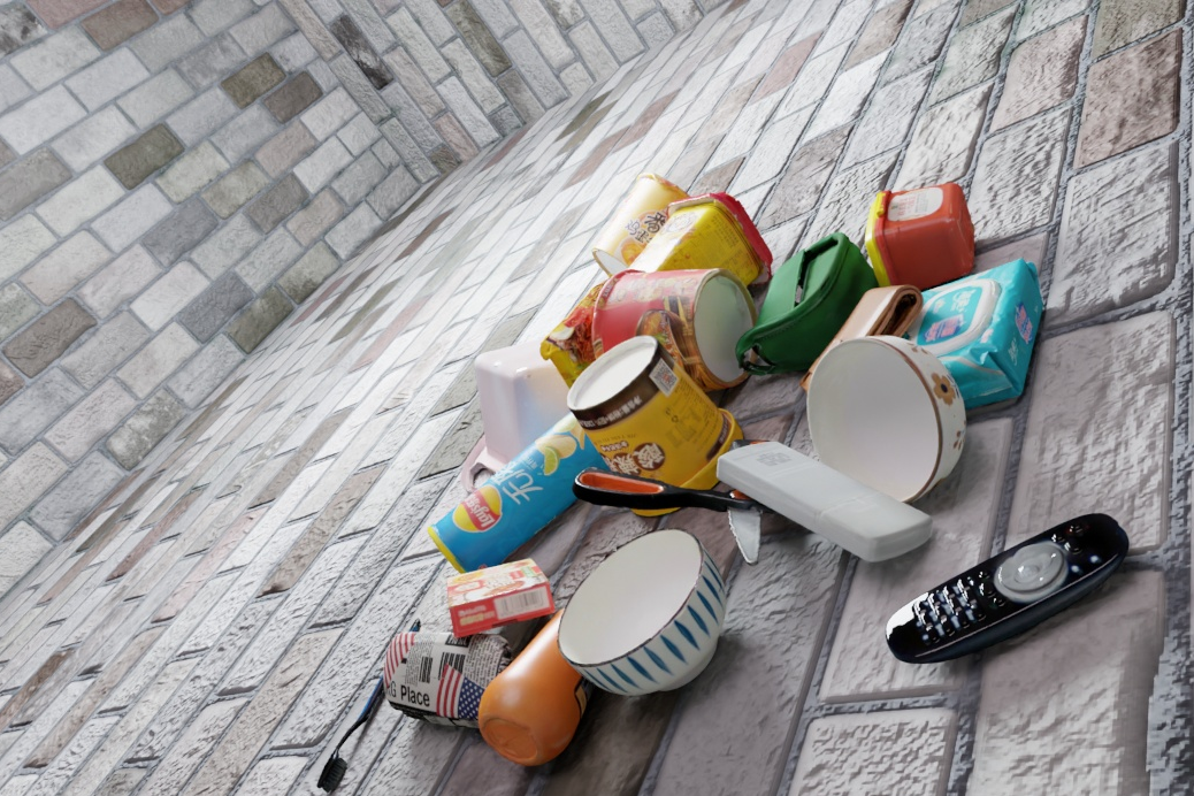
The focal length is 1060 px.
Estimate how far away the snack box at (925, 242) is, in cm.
90.2
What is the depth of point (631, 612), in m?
0.666
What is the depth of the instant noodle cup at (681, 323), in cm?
98.8
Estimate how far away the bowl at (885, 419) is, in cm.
69.9
